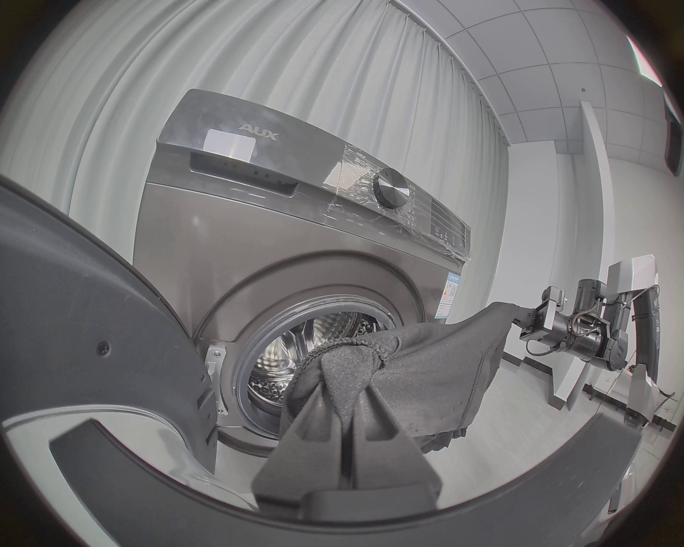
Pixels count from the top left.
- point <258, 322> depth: 224 millimeters
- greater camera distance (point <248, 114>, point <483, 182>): point <483, 182>
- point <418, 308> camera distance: 358 millimeters
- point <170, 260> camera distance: 155 millimeters
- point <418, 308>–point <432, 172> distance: 1080 millimeters
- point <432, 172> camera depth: 1031 millimeters
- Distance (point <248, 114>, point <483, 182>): 2077 millimeters
